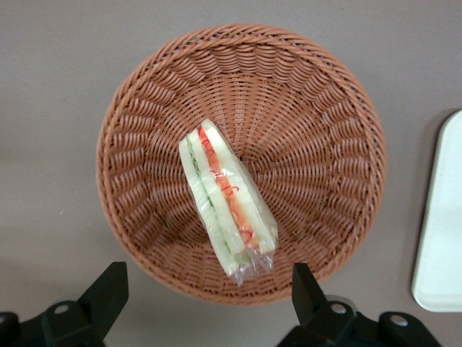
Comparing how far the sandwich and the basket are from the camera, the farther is the basket.
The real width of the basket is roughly 288 mm.
